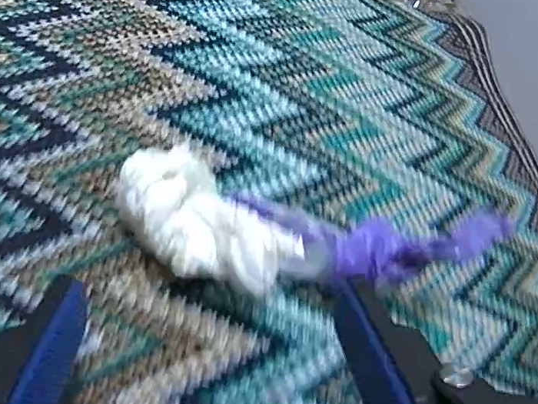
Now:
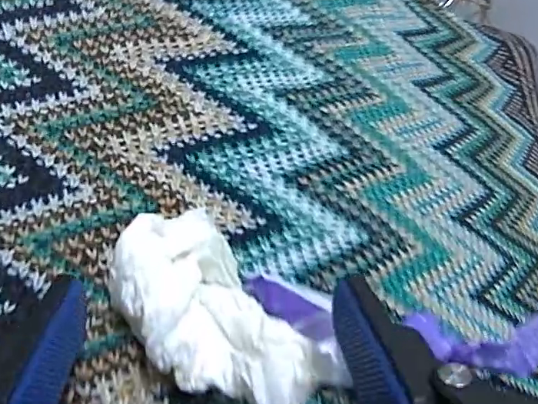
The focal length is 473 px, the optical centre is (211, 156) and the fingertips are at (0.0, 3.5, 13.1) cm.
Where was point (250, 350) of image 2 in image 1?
[228, 232]
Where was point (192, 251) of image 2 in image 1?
[180, 169]
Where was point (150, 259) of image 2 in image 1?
[147, 174]
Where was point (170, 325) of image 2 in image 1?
[165, 217]
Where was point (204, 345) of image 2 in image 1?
[192, 232]
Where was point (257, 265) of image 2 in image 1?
[234, 192]
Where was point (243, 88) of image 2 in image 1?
[214, 64]
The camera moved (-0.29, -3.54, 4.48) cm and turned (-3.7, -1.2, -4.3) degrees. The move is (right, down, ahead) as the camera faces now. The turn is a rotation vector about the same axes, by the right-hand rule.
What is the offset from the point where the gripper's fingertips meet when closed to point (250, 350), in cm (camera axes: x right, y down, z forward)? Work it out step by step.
In image 1: (228, 232)
Lens distortion: large, but it has little effect on this depth
Without the rotation = (228, 232) rotated by (3.7, 1.2, 4.3) degrees = (233, 202)
Shift in y = 202 - 350 = -148 px
Pixels from centre = 202 - 156 = 46 px
Depth = (focal length × move down - pixels from centre × move ahead) / shift = (473 × (-3.54) - 46 × 4.48) / (-148) = (-1674.42 - 206.08) / (-148) = -1880.5 / (-148) = 12.7 cm
Right of the camera ≈ 1.1 cm
Down from the camera ≈ 5.5 cm
Offset = (right, down, depth) - fingertips = (1.1, 5.5, 12.7) - (0.0, 3.5, 13.1) = (1.1, 2.0, -0.4) cm
Would the fingertips close on that exact spot? no
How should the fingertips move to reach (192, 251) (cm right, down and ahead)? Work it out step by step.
In image 1: (180, 169)
Lens distortion: small
Without the rotation = (180, 169) rotated by (3.7, 1.2, 4.3) degrees = (190, 136)
Shift in y = 136 - 251 = -115 px
Pixels from centre = 136 - 156 = -20 px
Depth = (focal length × move down - pixels from centre × move ahead) / shift = (473 × (-3.54) - (-20) × 4.48) / (-115) = (-1674.42 - (-89.6)) / (-115) = -1584.82 / (-115) = 13.8 cm
Right of the camera = (x - centre x) × depth / focal length = (192 - 211) × 13.8 / 473 = -0.6 cm
Down from the camera = (y - centre y) × depth / focal length = (251 - 156) × 13.8 / 473 = 2.8 cm
Offset = (right, down, depth) - fingertips = (-0.6, 2.8, 13.8) - (0.0, 3.5, 13.1) = (-0.6, -0.7, 0.7) cm
Would the fingertips close on that exact spot? maybe
